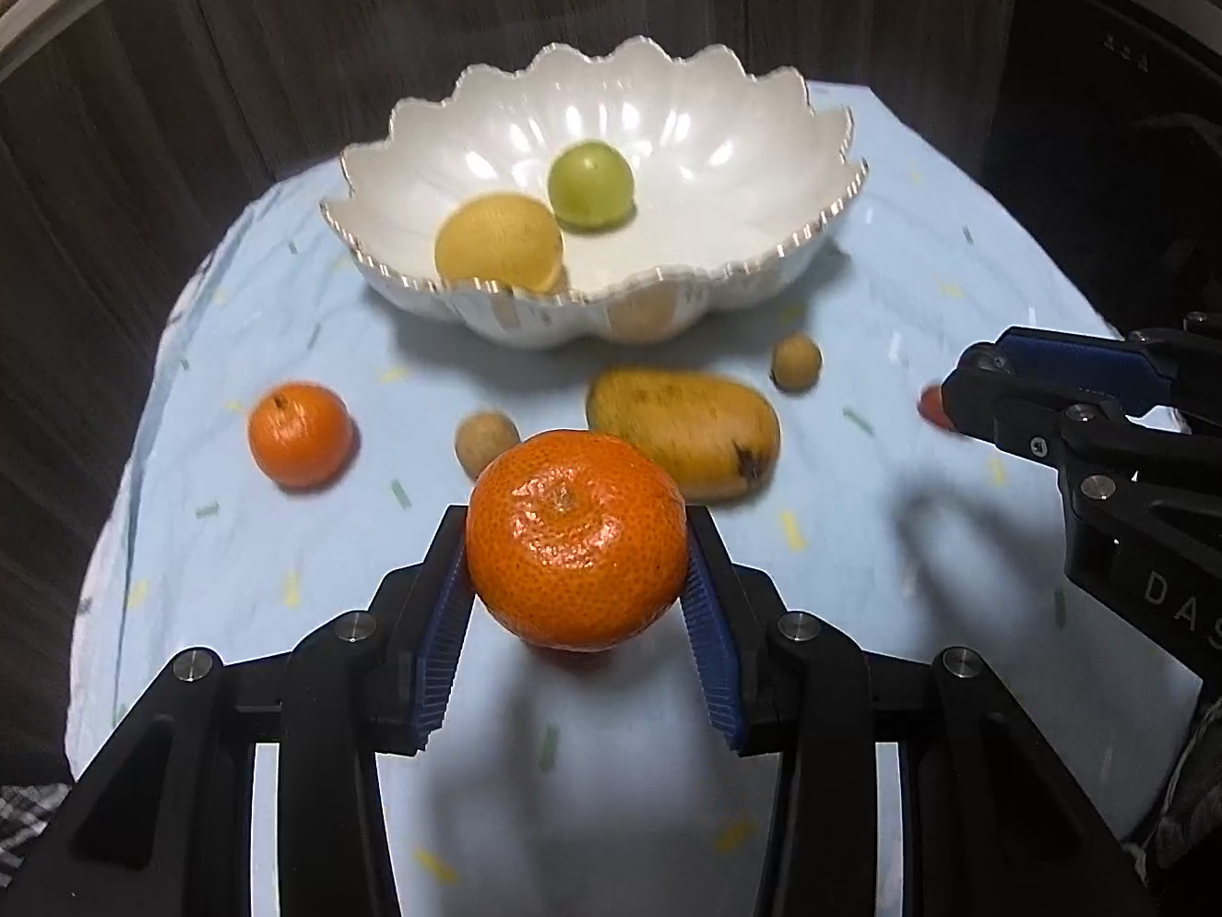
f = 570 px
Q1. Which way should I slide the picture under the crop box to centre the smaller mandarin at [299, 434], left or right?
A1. Right

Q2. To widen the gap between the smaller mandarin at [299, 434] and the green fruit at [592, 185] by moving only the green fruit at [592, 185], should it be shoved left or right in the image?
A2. Right

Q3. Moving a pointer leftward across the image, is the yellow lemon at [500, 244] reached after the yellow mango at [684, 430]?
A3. Yes

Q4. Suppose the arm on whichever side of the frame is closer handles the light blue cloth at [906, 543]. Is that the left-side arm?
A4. No

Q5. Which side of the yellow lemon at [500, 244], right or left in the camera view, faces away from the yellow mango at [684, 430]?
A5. Left

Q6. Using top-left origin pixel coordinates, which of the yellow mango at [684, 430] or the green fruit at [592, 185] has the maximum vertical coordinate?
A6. The yellow mango

